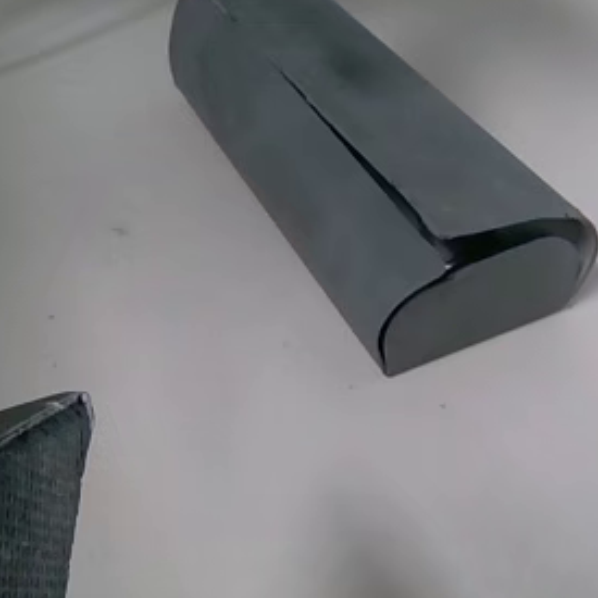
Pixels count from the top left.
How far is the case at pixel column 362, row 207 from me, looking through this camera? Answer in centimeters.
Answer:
21.2 cm
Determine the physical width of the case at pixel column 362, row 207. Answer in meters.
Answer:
0.061 m
